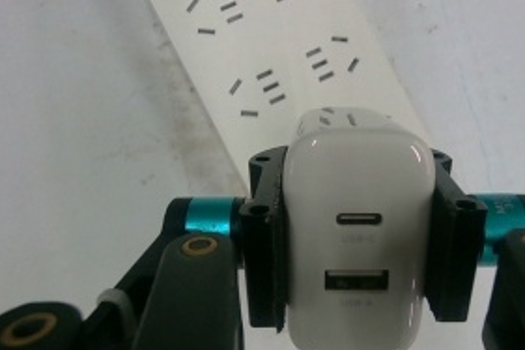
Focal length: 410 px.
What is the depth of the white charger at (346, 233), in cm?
9.4
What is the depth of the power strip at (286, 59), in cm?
19.2
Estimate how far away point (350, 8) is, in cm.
19.2
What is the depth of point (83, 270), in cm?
19.3
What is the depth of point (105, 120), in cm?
20.1
